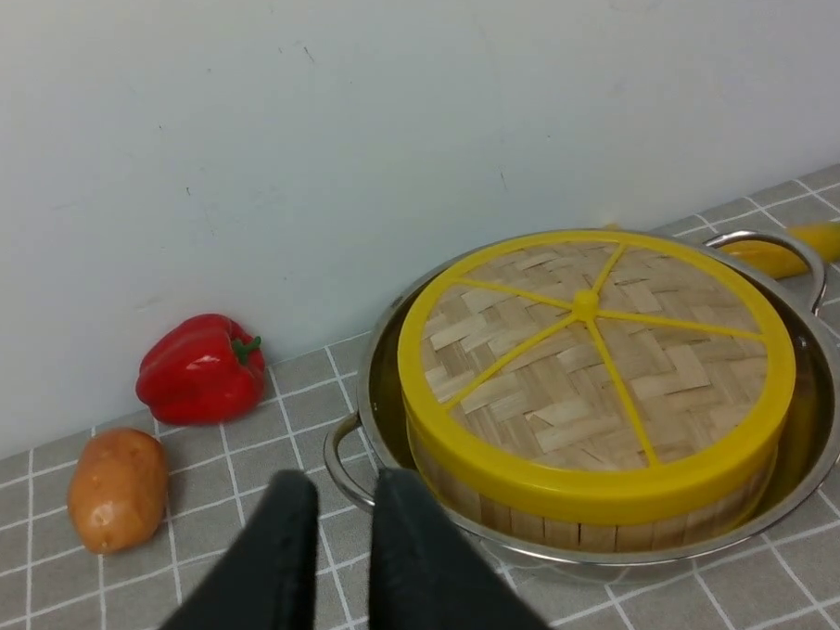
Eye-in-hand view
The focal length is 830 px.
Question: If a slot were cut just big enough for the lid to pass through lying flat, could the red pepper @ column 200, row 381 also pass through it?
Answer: yes

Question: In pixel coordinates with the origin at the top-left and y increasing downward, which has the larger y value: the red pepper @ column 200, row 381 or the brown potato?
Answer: the brown potato

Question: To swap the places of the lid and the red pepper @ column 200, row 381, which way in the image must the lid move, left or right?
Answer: left

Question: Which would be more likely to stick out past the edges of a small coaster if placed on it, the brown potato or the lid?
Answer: the lid

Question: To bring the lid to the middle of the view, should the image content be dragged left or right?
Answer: left

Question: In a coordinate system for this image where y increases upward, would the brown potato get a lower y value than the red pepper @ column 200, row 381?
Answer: yes

